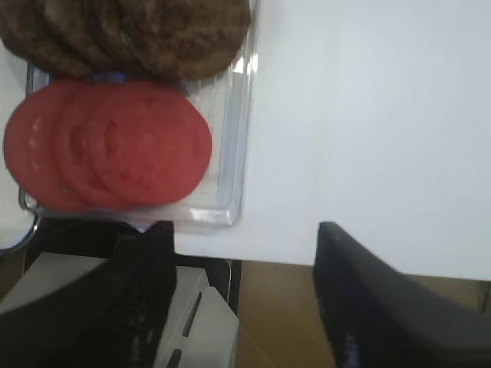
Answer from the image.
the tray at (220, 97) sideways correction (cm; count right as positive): -2
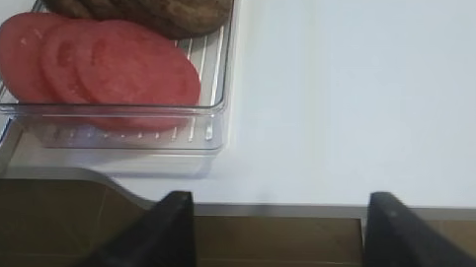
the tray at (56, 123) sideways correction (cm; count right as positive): -13
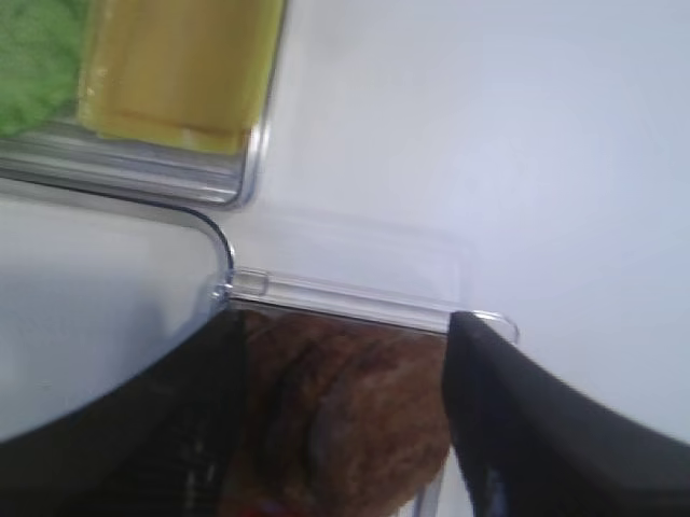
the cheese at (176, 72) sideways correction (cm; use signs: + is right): -7
